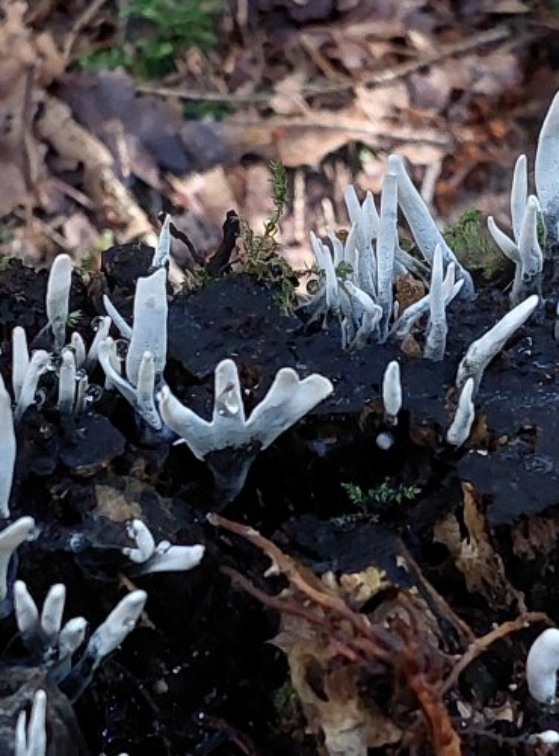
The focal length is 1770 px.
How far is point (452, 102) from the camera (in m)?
0.584
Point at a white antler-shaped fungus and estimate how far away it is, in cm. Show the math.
Location: (493, 343)
Endpoints: (457, 386), (535, 295)
Size in pixels = √((535 − 457)² + (386 − 295)²) = 120 px
Physical size ≈ 1.7 cm
Depth = focal length × physical size ÷ size in pixels = 1770 × 1.7 ÷ 120 = 25.1 cm
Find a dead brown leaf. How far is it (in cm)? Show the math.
Location: (476, 554)
Endpoints: (463, 483), (503, 607)
Size in pixels = √((503 − 463)² + (607 − 483)²) = 130 px
Physical size ≈ 1.8 cm
Depth = focal length × physical size ÷ size in pixels = 1770 × 1.8 ÷ 130 = 24.5 cm
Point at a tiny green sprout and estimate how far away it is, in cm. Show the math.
Location: (269, 247)
Endpoints: (269, 165), (280, 307)
Size in pixels = √((280 − 269)² + (307 − 165)²) = 142 px
Physical size ≈ 2.4 cm
Depth = focal length × physical size ÷ size in pixels = 1770 × 2.4 ÷ 142 = 29.9 cm
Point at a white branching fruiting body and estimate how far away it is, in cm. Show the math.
Location: (381, 268)
Endpoints: (384, 340), (390, 156)
Size in pixels = √((390 − 384)² + (340 − 156)²) = 184 px
Physical size ≈ 2.8 cm
Depth = focal length × physical size ÷ size in pixels = 1770 × 2.8 ÷ 184 = 26.9 cm
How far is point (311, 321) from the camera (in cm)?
28.1
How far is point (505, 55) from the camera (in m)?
0.594
